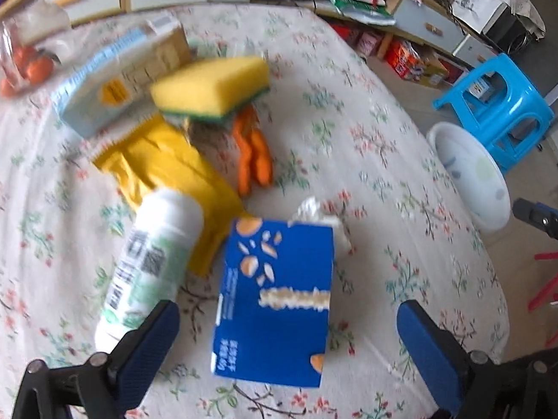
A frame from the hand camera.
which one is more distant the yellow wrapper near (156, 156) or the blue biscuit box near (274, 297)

The yellow wrapper.

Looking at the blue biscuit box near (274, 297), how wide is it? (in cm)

5.7 centimeters.

